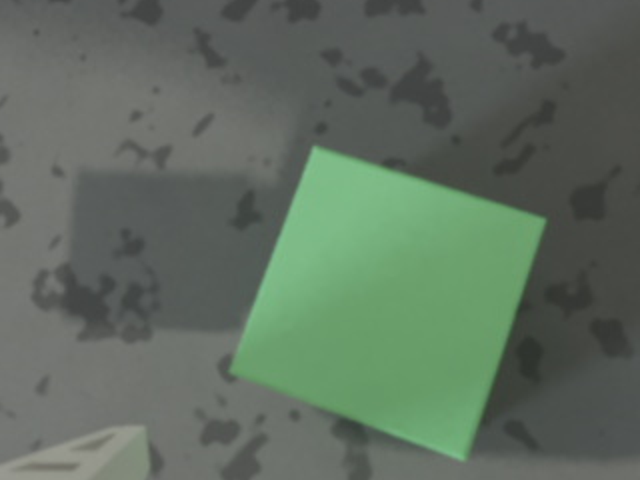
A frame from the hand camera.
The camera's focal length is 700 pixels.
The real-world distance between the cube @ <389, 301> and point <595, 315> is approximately 4.6 cm.
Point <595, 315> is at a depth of 11.6 cm.
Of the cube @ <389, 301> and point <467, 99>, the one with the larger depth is point <467, 99>.
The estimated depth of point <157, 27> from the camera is 14.2 cm.
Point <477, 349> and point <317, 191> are 3.0 cm apart.
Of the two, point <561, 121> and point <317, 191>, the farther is point <561, 121>.
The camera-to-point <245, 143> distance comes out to 13.4 cm.
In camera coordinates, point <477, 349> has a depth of 8.7 cm.
